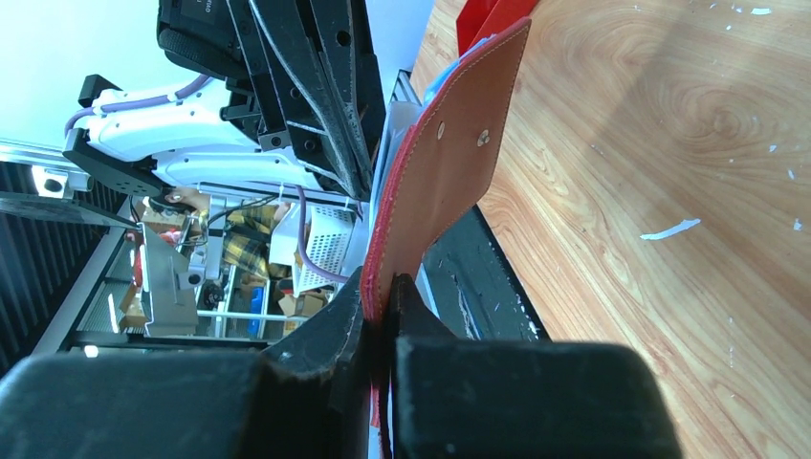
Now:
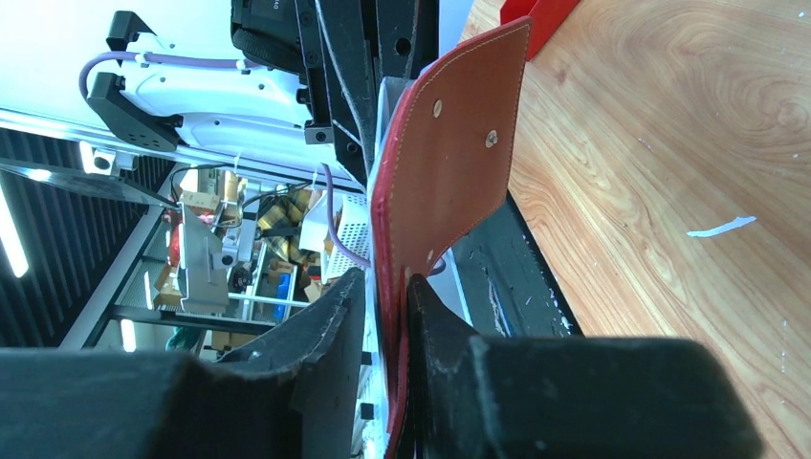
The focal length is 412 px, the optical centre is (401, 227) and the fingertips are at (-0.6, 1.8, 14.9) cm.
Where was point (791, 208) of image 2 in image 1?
[730, 211]
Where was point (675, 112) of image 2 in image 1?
[624, 119]
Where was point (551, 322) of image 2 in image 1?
[519, 327]
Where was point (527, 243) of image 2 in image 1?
[493, 249]
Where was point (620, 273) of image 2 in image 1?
[581, 277]
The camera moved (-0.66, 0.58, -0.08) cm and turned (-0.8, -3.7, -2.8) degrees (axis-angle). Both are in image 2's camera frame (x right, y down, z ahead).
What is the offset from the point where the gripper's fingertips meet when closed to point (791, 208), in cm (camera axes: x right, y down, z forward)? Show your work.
In image 1: (730, 211)
Lens distortion: small
With the camera's turn undone = (730, 211) rotated by (0.8, 3.7, 2.8) degrees = (777, 222)
Shift in x = 777 - 791 = -14 px
Pixels from centre = 777 - 401 = 376 px
Depth = (focal length × move right - pixels from centre × move ahead) / shift = (412 × (-0.66) - 376 × (-0.08)) / (-14) = (-271.92 - (-30.08)) / (-14) = -241.84 / (-14) = 17.3 cm
Right of the camera ≈ 16.6 cm
Down from the camera ≈ -0.8 cm
From the fingertips = (right, down, depth) - fingertips = (16.6, -0.8, 17.3) - (-0.6, 1.8, 14.9) = (17.2, -2.6, 2.4) cm
Is that point where the fingertips would close? no
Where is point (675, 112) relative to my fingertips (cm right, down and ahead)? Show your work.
In image 1: (624, 119)
Lens distortion: small
With the camera's turn undone = (624, 119) rotated by (0.8, 3.7, 2.8) degrees = (666, 121)
Shift in x = 666 - 675 = -9 px, too small to triangulate
Depth ≈ 24.2 cm
Right of the camera ≈ 16.3 cm
Down from the camera ≈ -6.8 cm
From the fingertips = (right, down, depth) - fingertips = (16.3, -6.8, 24.2) - (-0.6, 1.8, 14.9) = (16.9, -8.6, 9.3) cm
Is that point where the fingertips would close? no
